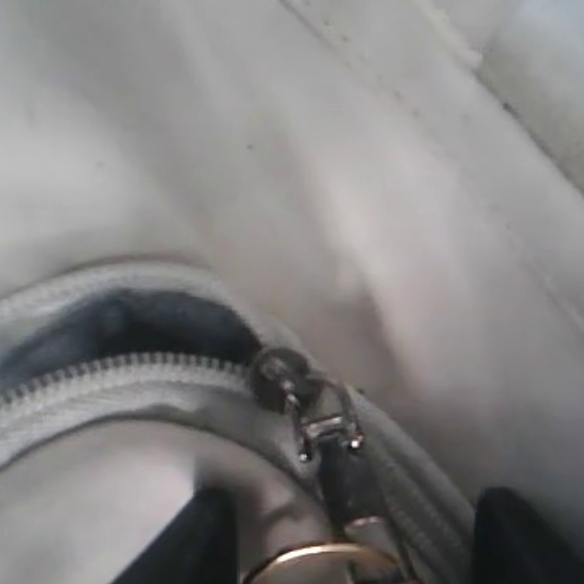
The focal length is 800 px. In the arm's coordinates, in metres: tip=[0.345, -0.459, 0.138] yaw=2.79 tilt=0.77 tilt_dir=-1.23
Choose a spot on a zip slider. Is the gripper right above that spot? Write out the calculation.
Zip slider: at (289, 386)
Where the gripper would land: (354, 546)
Offset right in the image ≈ -0.003 m
Offset up in the image ≈ 0.022 m
Image right, in the arm's axes = (cos(yaw), sin(yaw)) = (cos(2.79), sin(2.79)) = (-0.939, 0.344)
Image up, in the arm's axes = (-sin(yaw), cos(yaw)) = (-0.344, -0.939)
Move = offset right * image right + offset up * image up = -0.003 * (-0.939, 0.344) + 0.022 * (-0.344, -0.939) = (-0.005, -0.022) m
Target = tip + move = (0.345, -0.459) + (-0.005, -0.022) = (0.340, -0.481) m
Distance to move = sqrt((-0.005)^2 + (-0.022)^2) = 0.023 m
Lined up (within 0.02 m)? 0.023 >= 0.02, so no
